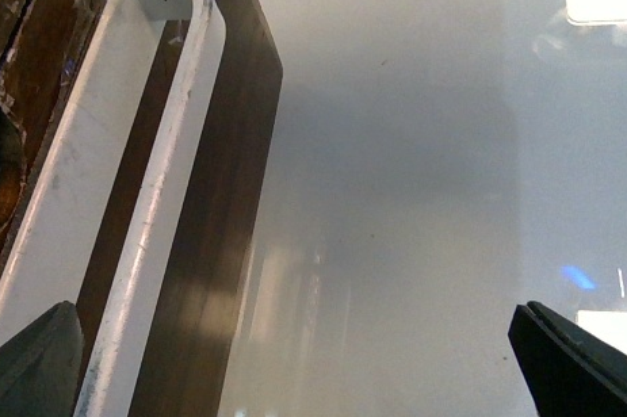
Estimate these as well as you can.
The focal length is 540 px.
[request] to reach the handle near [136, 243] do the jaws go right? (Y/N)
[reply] N
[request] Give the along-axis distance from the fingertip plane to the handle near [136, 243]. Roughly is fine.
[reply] 4 centimetres
